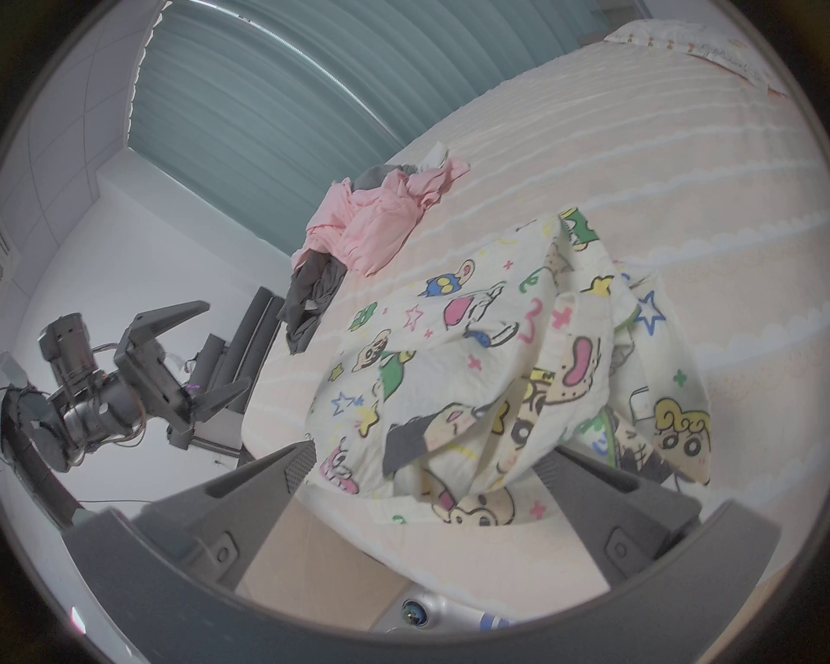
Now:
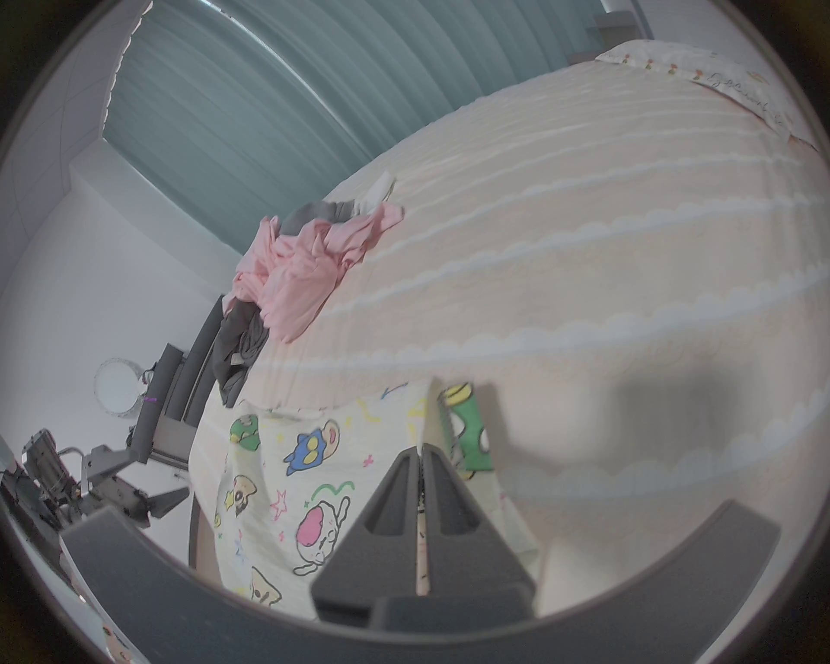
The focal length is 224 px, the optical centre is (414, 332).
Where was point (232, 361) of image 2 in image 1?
[306, 306]
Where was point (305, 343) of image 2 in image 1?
[396, 265]
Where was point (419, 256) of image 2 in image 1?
[500, 182]
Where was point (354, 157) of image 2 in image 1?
[386, 145]
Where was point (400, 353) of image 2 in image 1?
[507, 230]
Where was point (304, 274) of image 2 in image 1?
[393, 209]
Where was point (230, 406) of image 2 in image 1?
[301, 351]
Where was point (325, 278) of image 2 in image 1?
[408, 216]
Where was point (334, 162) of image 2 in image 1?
[367, 152]
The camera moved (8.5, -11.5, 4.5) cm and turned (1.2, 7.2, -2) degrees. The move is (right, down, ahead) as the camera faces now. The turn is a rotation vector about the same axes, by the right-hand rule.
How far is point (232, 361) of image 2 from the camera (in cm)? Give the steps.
In image 1: (306, 306)
Lens distortion: too large to triangulate
Depth by eye ≈ 38.1 cm
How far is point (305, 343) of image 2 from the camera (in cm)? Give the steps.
In image 1: (396, 265)
Lens distortion: small
Without the rotation = (396, 265) rotated by (-1.2, -7.2, 2) degrees = (370, 268)
Parallax in y = 268 − 343 = -75 px
Pixels from centre = 268 − 332 = -64 px
Depth = (focal length × move down − pixels from centre × move ahead) / parallax = (224 × (-11.5) − (-64) × 4.5) / (-75) = (-2576 − (-288)) / (-75) = -2288 / (-75) = 30.5 cm
